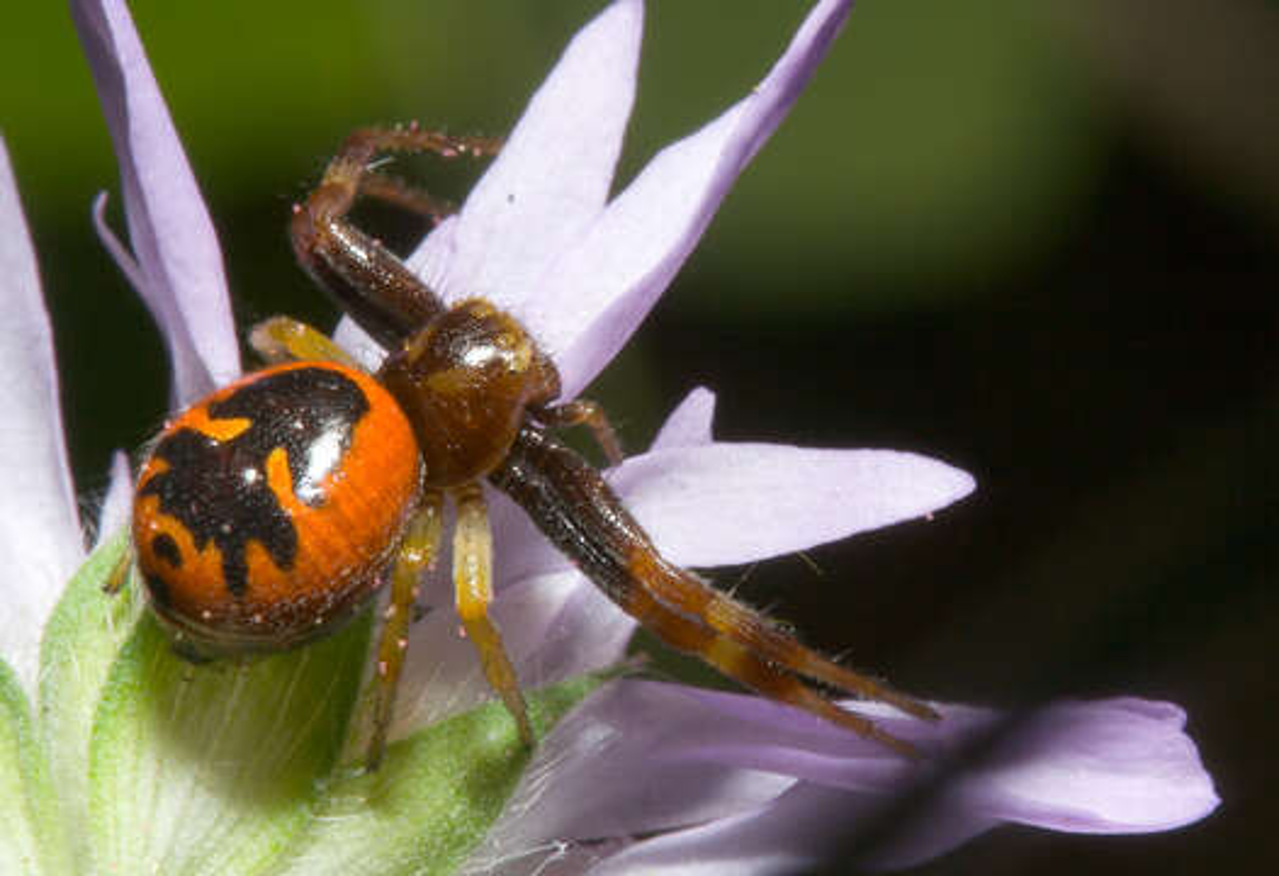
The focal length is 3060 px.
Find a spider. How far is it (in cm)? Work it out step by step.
Location: (387, 475)
Edges: (212, 395), (934, 716)
Apparent span = √((934 - 212)² + (716 - 395)²) = 790 px
Physical span ≈ 1.0 cm
Distance = focal length · physical span / apparent span = 3060 · 1.0 / 790 = 3.9 cm
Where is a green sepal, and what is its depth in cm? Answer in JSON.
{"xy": [81, 670], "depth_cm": 3.9}
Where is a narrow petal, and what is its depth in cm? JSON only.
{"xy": [776, 497], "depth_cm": 4.0}
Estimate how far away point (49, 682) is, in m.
0.038
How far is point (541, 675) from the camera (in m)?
0.040
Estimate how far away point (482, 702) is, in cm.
4.0
